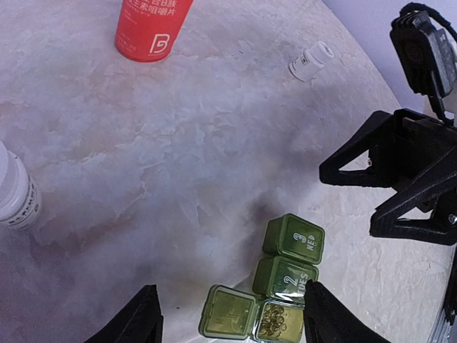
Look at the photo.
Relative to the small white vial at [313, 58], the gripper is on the left.
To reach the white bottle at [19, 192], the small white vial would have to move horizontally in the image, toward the left.
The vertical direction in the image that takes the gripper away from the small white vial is down.
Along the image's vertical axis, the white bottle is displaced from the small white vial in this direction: down.
